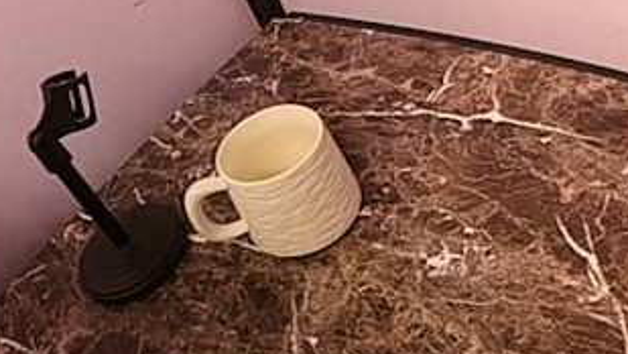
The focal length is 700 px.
Measured across, the cream mug comes to 0.14 m.
The 3D distance between the cream mug located at <311, 175> and the small stand located at <135, 251> comes to 0.20 m.
Seen from the camera, the small stand located at <135, 251> lies at a depth of 0.63 m.
